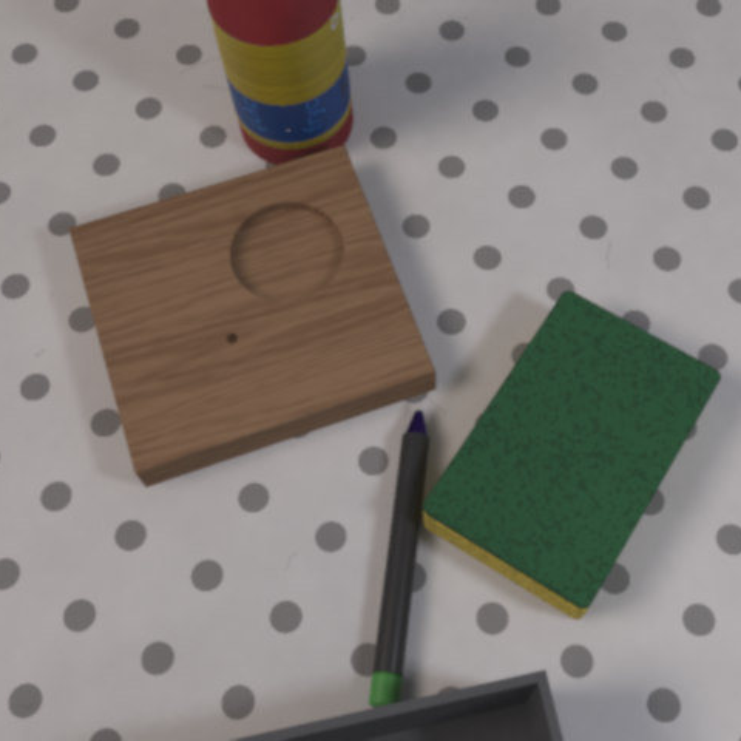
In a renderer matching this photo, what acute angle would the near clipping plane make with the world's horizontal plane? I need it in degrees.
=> 24 degrees
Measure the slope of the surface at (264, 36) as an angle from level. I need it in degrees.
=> 90 degrees
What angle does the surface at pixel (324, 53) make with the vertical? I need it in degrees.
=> 0 degrees
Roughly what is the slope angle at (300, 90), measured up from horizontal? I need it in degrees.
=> 90 degrees
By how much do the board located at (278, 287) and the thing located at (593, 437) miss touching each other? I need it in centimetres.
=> 3 cm
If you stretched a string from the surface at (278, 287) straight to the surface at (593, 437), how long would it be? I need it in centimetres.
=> 15 cm
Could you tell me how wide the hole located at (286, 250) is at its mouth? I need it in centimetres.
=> 5 cm
